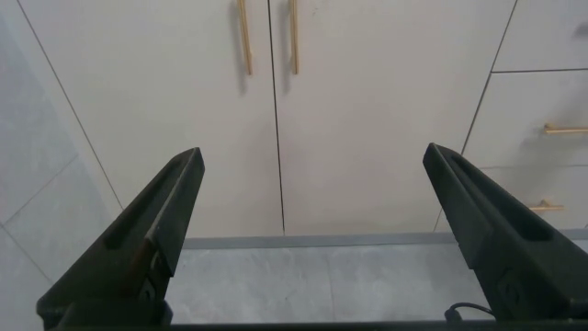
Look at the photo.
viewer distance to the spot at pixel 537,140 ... 63.0 centimeters
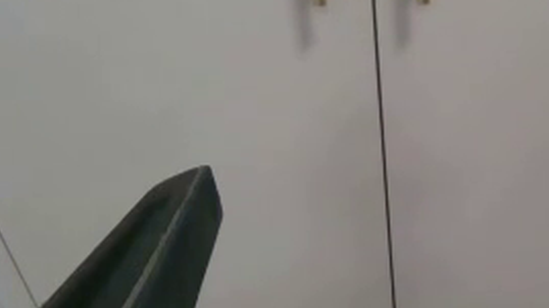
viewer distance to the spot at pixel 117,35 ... 60.7 centimeters
